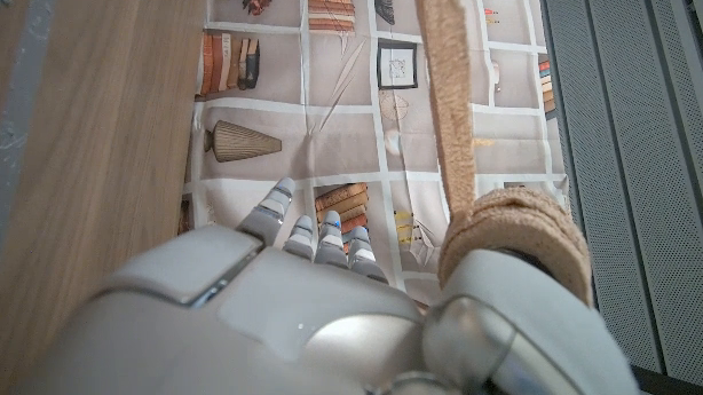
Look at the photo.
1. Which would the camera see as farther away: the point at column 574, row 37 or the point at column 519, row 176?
the point at column 574, row 37
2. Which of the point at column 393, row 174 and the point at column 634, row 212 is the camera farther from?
the point at column 634, row 212
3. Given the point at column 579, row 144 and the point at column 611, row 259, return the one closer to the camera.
the point at column 611, row 259
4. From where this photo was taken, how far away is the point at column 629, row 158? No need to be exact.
1019 millimeters
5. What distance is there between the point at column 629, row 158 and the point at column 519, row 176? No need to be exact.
863 millimeters
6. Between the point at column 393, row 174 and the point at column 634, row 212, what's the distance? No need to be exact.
1171 millimeters
